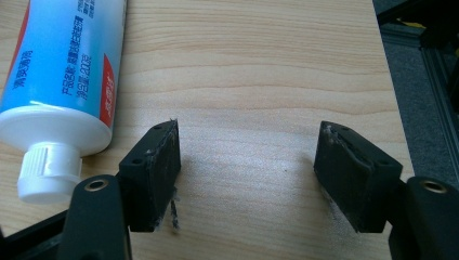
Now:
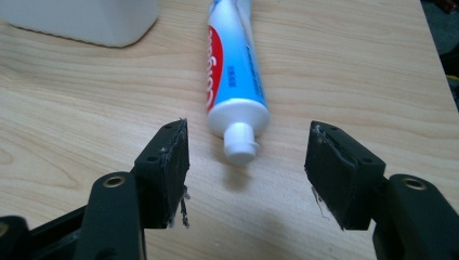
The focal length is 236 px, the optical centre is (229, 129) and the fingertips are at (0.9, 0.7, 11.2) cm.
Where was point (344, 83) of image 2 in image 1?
[248, 52]
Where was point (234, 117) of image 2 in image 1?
[33, 134]
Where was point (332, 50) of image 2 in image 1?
[237, 7]
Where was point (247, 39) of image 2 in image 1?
[86, 5]
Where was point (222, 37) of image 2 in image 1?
[33, 8]
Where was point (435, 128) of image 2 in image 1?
[362, 100]
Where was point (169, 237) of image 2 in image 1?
out of view
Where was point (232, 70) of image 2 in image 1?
[26, 59]
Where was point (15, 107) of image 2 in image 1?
out of view
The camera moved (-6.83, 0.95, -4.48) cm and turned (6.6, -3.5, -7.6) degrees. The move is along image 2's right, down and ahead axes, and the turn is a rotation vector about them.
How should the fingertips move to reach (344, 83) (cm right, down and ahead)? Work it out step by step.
Same point in image 1: (248, 52)
Lens distortion: small
With the camera's turn undone = (248, 52) rotated by (-6.6, 3.5, 7.6) degrees = (270, 85)
Shift in x = 270 - 344 = -74 px
Pixels from centre = 270 - 229 = 41 px
Depth = (focal length * move right - pixels from centre * move ahead) / shift = (236 * (-6.83) - 41 * (-4.48)) / (-74) = (-1611.88 - (-183.68)) / (-74) = -1428.2 / (-74) = 19.3 cm
Right of the camera = (x - centre x) * depth / focal length = (344 - 229) * 19.3 / 236 = 9.4 cm
Down from the camera = (y - centre y) * depth / focal length = (83 - 129) * 19.3 / 236 = -3.8 cm
Offset = (right, down, depth) - fingertips = (9.4, -3.8, 19.3) - (0.9, 0.7, 11.2) = (8.5, -4.5, 8.1) cm
Is that point where the fingertips would close? no
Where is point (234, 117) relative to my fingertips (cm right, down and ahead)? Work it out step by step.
Same point in image 1: (33, 134)
Lens distortion: small
With the camera's turn undone = (33, 134) rotated by (-6.6, 3.5, 7.6) degrees = (55, 136)
Shift in x = 55 - 234 = -179 px
Pixels from centre = 55 - 229 = -174 px
Depth = (focal length * move right - pixels from centre * move ahead) / shift = (236 * (-6.83) - (-174) * (-4.48)) / (-179) = (-1611.88 - 779.52) / (-179) = -2391.4 / (-179) = 13.4 cm
Right of the camera = (x - centre x) * depth / focal length = (234 - 229) * 13.4 / 236 = 0.3 cm
Down from the camera = (y - centre y) * depth / focal length = (117 - 129) * 13.4 / 236 = -0.7 cm
Offset = (right, down, depth) - fingertips = (0.3, -0.7, 13.4) - (0.9, 0.7, 11.2) = (-0.6, -1.4, 2.2) cm
Is that point where the fingertips would close? no
